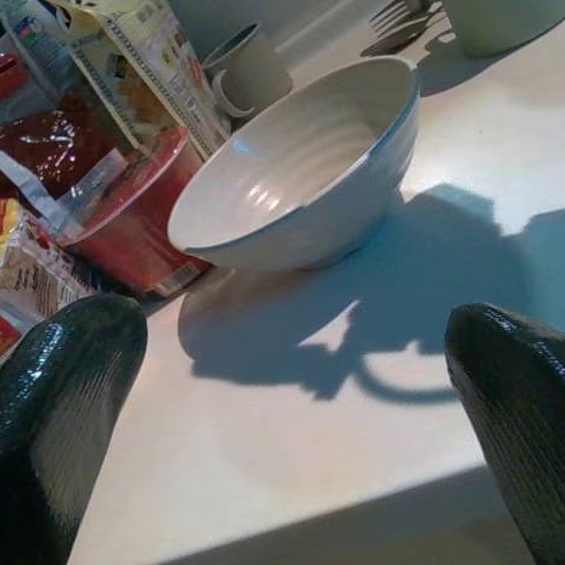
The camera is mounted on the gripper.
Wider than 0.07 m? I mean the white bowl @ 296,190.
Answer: yep
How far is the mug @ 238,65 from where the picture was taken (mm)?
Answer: about 554 mm
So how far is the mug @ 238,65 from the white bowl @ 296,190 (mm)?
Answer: about 278 mm
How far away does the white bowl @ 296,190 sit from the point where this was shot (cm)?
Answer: about 34.4 cm
